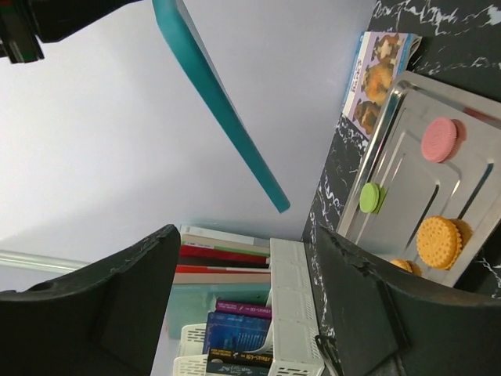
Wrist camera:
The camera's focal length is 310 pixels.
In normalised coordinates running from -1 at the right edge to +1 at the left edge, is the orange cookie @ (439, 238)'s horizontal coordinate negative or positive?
negative
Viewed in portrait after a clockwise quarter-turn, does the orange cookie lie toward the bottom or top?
bottom
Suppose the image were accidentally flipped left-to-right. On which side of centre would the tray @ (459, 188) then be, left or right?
left
